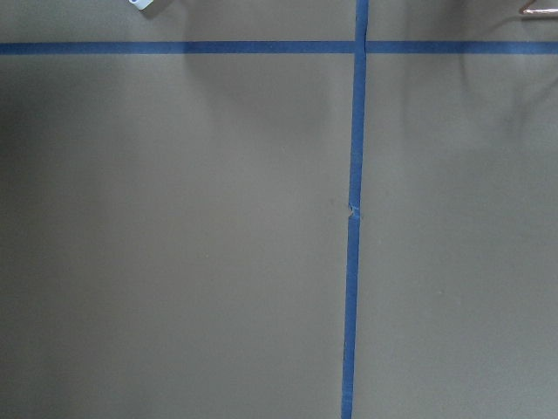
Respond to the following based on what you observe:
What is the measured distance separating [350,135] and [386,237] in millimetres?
93

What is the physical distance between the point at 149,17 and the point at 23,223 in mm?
215

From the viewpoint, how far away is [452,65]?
329 mm

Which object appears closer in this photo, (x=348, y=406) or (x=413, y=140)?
(x=413, y=140)

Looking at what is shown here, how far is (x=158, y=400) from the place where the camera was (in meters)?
0.381

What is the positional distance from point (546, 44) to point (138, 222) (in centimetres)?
37.1

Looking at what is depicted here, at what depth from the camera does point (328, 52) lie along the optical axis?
0.334m

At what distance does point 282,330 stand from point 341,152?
6.54 inches

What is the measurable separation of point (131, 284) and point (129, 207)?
70 mm

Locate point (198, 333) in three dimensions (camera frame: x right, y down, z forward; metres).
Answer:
(-0.074, 0.111, 0.371)

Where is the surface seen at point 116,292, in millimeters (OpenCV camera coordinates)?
(-149, 74, 371)

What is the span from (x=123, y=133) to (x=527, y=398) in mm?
426

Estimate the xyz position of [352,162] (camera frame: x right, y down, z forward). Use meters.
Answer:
(0.062, -0.042, 0.344)

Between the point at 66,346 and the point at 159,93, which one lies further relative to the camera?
the point at 66,346

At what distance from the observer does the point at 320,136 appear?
1.125 ft

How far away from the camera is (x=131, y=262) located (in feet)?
1.204

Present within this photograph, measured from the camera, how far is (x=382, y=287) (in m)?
0.355

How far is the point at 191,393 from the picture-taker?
1.241 ft

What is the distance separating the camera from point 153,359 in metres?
0.377

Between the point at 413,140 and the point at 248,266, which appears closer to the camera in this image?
the point at 413,140

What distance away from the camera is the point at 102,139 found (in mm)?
355
